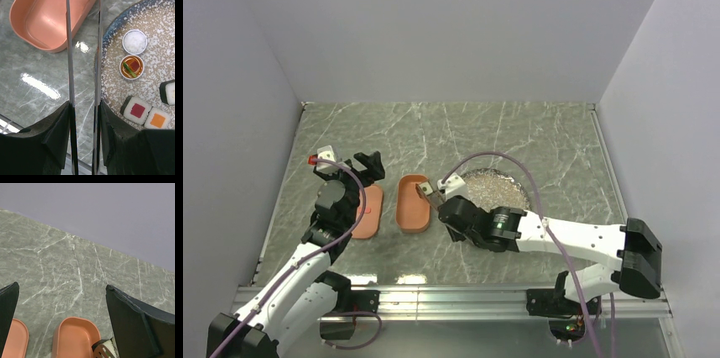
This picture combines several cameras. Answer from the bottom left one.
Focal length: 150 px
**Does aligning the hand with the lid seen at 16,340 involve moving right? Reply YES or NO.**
NO

